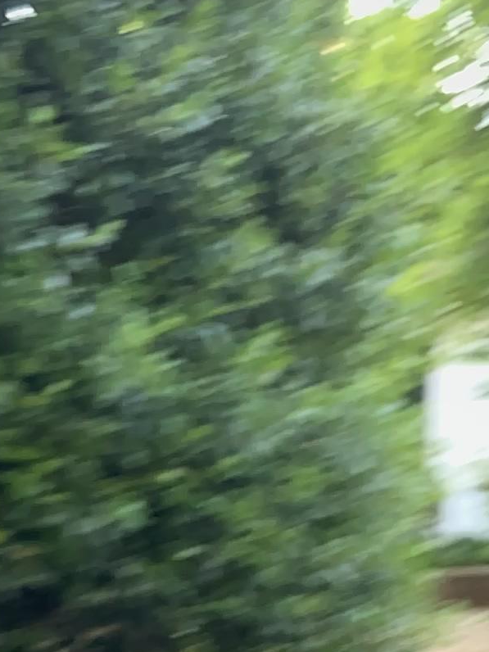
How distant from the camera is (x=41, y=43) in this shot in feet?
11.2

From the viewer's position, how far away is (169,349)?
387 cm

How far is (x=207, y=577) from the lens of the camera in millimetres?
3953

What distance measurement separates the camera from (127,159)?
12.5ft

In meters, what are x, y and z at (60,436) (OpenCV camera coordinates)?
(-0.51, 0.30, 3.59)

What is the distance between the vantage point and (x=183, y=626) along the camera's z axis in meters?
3.91

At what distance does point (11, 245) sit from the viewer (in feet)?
11.1

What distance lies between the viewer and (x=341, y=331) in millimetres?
4336

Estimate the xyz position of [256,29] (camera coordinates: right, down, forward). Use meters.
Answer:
(0.03, -0.85, 3.90)

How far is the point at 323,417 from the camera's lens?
402 centimetres

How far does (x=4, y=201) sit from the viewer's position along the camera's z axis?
3305 millimetres
